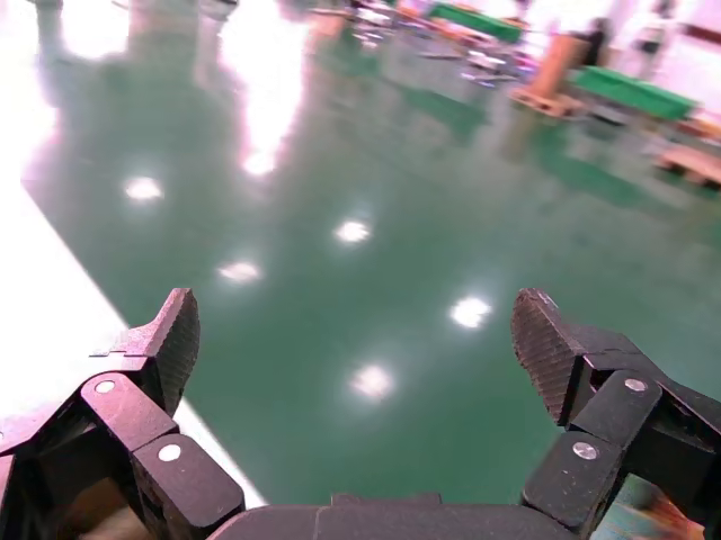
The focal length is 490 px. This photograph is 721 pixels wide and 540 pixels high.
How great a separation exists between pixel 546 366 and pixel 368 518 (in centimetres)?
8.0

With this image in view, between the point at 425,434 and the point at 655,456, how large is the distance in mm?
252

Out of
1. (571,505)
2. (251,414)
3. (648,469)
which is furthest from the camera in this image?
(251,414)

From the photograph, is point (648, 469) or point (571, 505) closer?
point (571, 505)

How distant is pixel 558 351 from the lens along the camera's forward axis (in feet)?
0.407

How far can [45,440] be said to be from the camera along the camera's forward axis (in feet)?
0.279

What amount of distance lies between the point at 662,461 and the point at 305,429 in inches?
9.57

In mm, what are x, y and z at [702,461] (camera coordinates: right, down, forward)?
(63, 36, 96)

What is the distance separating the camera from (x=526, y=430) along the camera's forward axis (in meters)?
0.372

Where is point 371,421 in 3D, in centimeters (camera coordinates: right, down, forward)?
(0.7, 10.4, 33.6)

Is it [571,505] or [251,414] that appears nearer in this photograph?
[571,505]

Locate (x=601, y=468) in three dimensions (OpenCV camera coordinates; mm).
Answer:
(37, 31, 79)

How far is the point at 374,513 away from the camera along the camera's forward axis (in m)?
0.066

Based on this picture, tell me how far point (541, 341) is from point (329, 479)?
202 millimetres

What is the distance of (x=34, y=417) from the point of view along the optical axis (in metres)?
0.086

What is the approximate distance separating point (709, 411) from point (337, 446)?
9.63 inches

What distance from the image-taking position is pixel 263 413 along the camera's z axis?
12.34 inches

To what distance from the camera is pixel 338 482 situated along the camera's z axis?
29.2cm

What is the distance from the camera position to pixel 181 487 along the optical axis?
0.236 feet

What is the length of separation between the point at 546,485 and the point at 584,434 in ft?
0.051

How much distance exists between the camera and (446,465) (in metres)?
0.326

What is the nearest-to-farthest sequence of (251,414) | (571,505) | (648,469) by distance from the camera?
(571,505), (648,469), (251,414)
